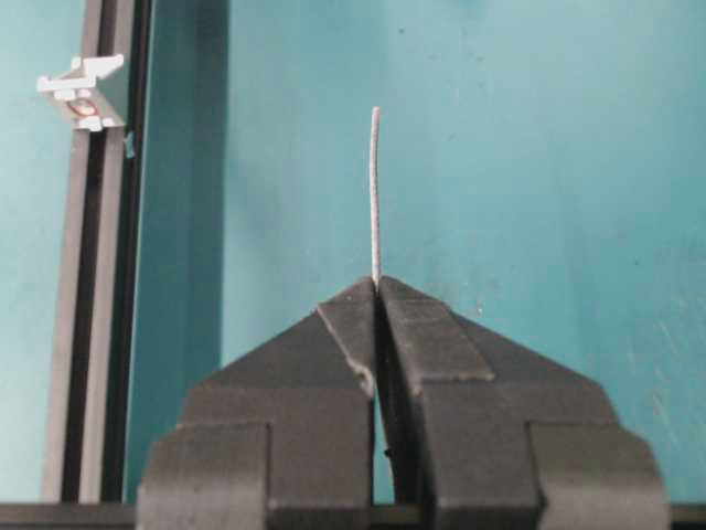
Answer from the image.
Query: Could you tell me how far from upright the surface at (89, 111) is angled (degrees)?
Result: approx. 1 deg
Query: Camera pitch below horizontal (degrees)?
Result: approx. 72 deg
